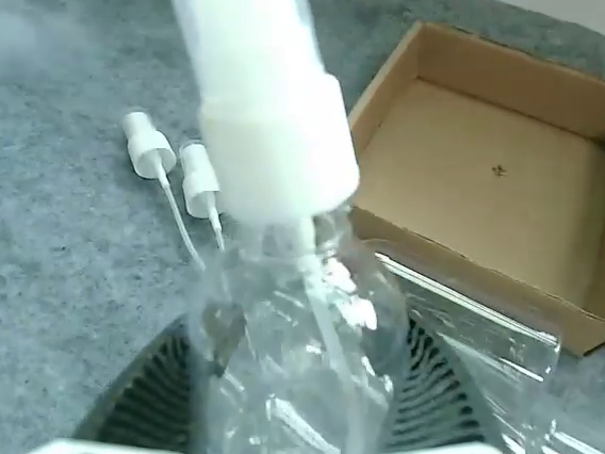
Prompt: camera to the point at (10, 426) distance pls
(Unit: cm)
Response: 20.3 cm

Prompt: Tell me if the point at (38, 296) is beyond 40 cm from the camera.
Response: No

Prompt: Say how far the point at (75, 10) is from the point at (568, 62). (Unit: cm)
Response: 36.5 cm

